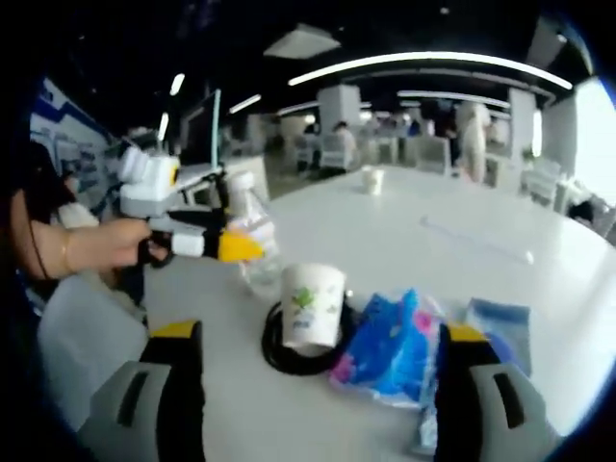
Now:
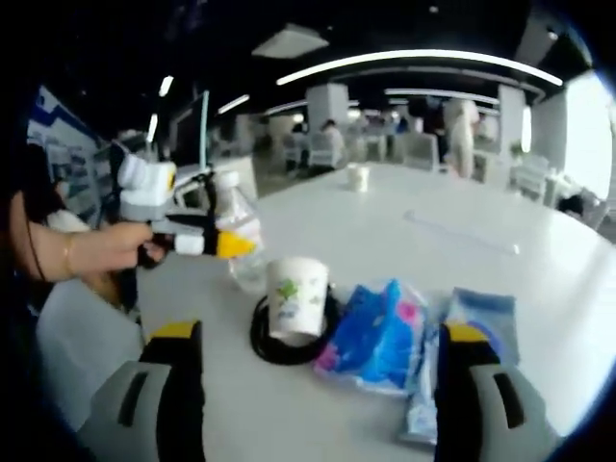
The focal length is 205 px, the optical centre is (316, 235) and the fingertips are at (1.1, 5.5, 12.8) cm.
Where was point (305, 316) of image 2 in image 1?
[321, 326]
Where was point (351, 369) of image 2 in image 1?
[367, 380]
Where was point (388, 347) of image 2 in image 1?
[405, 359]
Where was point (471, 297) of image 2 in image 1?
[487, 308]
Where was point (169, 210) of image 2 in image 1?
[172, 207]
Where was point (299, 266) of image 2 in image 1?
[316, 273]
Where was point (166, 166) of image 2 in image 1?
[168, 160]
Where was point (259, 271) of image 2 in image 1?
[273, 276]
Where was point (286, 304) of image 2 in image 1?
[302, 313]
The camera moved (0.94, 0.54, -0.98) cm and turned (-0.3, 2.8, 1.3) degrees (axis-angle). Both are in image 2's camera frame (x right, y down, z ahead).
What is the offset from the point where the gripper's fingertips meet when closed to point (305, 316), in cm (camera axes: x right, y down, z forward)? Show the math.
Match in image 1: (321, 326)
Lens distortion: small
Corrected for the turn = (321, 326) rotated by (0.3, -2.8, -1.3) degrees = (313, 325)
Disparity in y = 325 - 316 = 9 px, too small to triangulate
Estimated depth ~ 19.0 cm
Right of the camera ~ -1.1 cm
Down from the camera ~ 8.0 cm
Offset = (right, down, depth) - fingertips = (-1.1, 8.0, 19.0) - (1.1, 5.5, 12.8) = (-2.2, 2.5, 6.2) cm
Between the fingers? no
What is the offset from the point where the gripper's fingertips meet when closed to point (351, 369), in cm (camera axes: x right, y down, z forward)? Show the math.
Match in image 1: (367, 380)
Lens distortion: too large to triangulate
Estimated depth ~ 15.5 cm
Right of the camera ~ 3.2 cm
Down from the camera ~ 12.1 cm
Offset = (right, down, depth) - fingertips = (3.2, 12.1, 15.5) - (1.1, 5.5, 12.8) = (2.1, 6.6, 2.7) cm
Between the fingers? no
